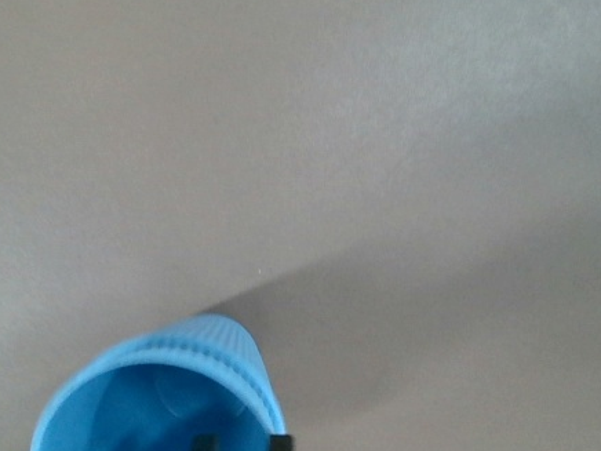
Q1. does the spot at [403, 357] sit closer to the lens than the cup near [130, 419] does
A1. no

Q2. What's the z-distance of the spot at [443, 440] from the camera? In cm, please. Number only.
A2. 29.1

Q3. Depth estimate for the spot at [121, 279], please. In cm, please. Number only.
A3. 28.1

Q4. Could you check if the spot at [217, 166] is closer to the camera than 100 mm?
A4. no

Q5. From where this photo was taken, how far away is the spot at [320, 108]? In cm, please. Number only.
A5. 28.1

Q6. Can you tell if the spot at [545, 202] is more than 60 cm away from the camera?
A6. no

